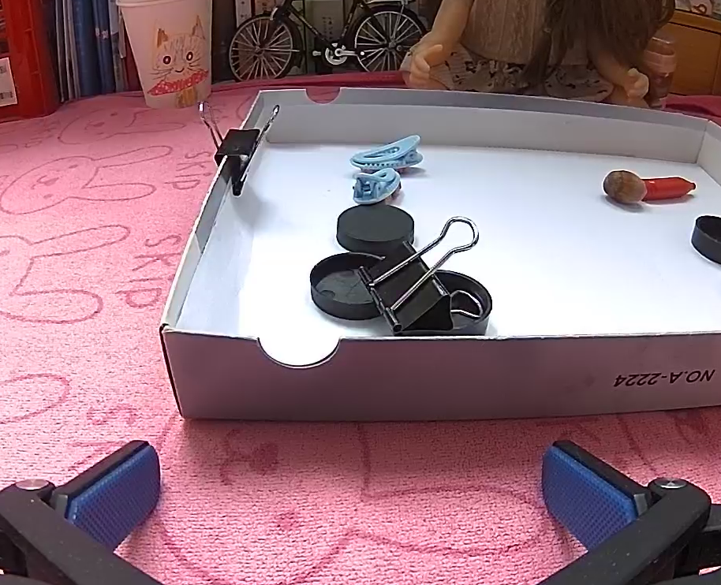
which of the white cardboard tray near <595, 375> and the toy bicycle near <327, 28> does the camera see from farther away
The toy bicycle
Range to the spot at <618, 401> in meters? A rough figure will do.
About 0.17 m
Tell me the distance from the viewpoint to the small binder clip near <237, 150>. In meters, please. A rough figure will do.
About 0.25 m
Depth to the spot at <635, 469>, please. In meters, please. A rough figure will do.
About 0.15 m
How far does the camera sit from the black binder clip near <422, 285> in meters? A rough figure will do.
About 0.19 m
